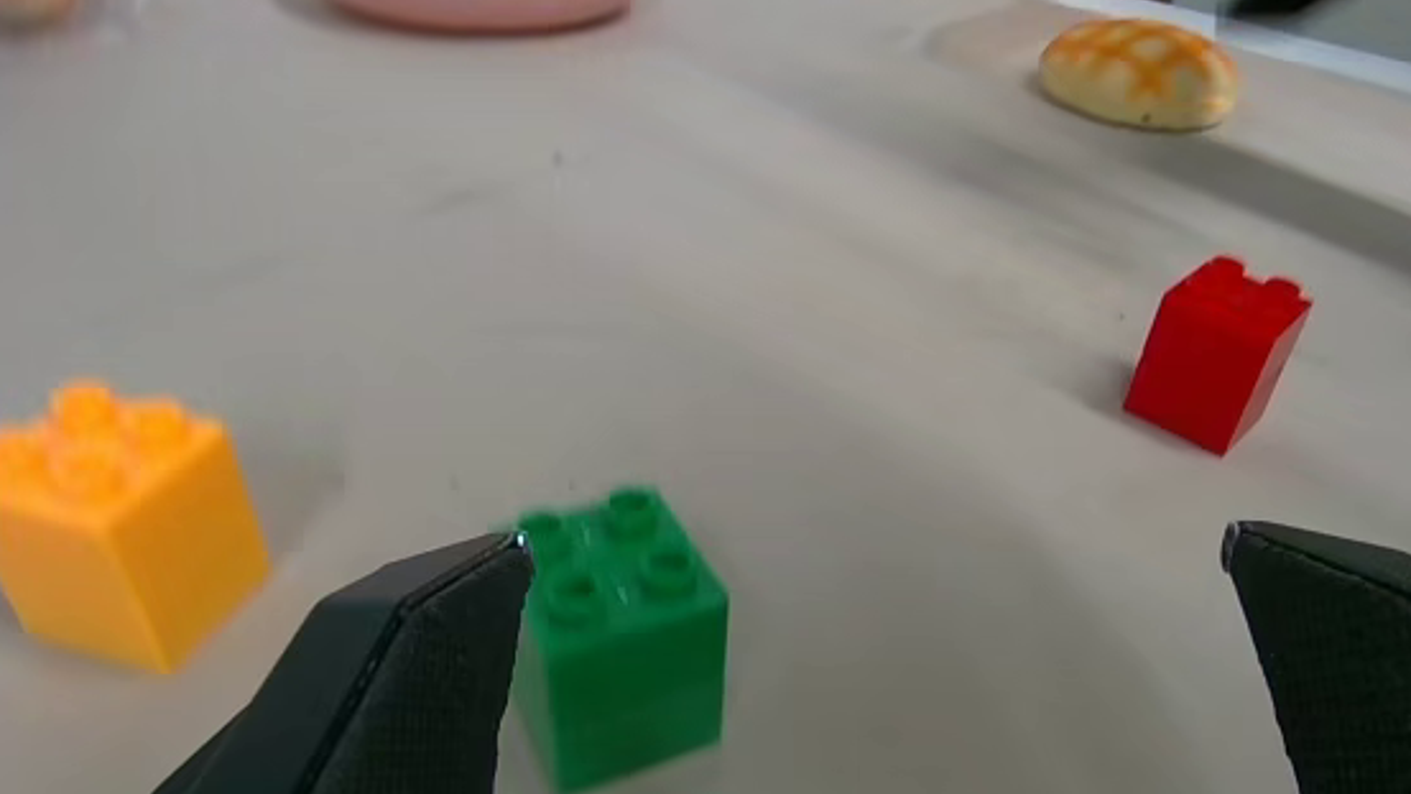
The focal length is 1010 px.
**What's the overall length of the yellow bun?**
My estimate is 9.3 centimeters.

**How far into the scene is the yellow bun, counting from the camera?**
46.1 centimeters, roughly.

